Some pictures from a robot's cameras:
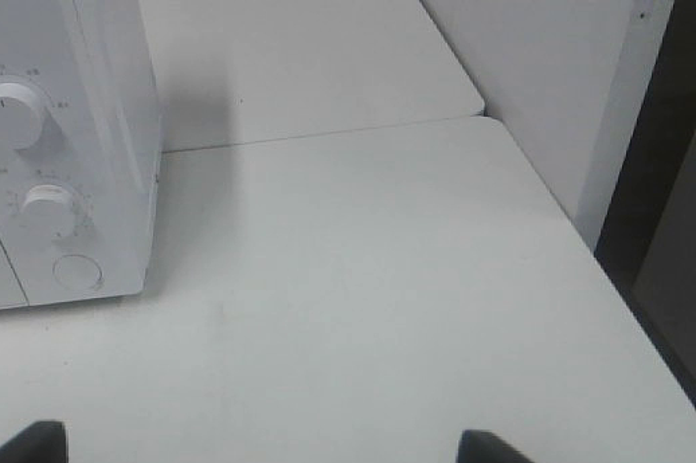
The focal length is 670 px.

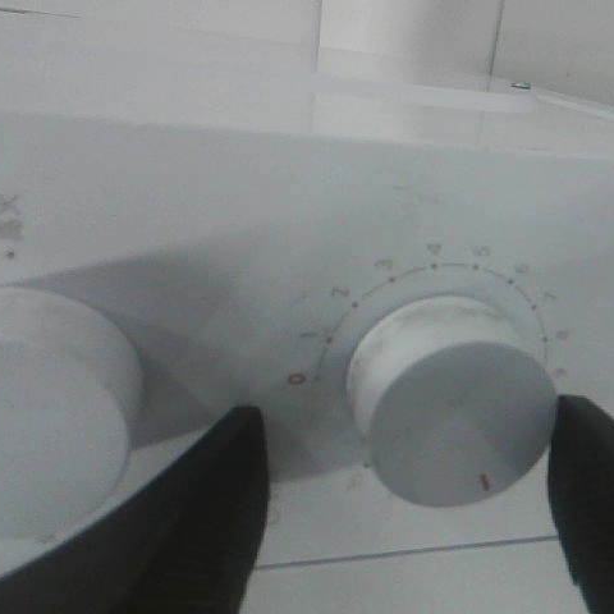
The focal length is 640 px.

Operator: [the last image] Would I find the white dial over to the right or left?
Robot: right
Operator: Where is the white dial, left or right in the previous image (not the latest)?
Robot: left
